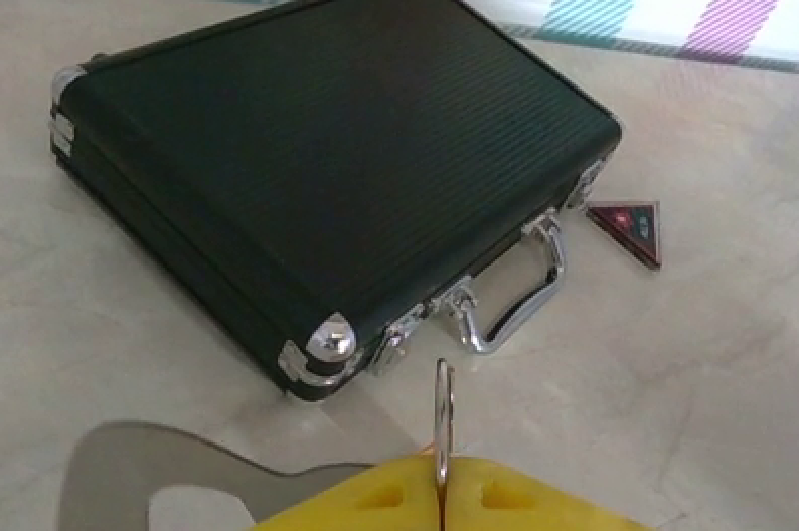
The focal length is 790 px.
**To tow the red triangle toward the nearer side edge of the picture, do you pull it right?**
Yes.

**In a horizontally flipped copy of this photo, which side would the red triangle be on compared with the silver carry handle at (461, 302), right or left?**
Left.

